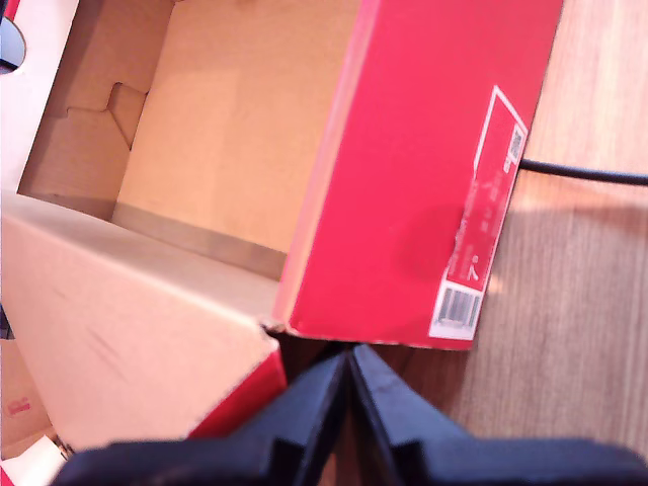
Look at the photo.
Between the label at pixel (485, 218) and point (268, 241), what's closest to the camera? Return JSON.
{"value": "label at pixel (485, 218)"}
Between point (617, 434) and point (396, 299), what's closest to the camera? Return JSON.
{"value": "point (396, 299)"}
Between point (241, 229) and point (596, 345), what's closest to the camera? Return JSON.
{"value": "point (596, 345)"}
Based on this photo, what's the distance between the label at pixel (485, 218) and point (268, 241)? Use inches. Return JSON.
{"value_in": 5.7}
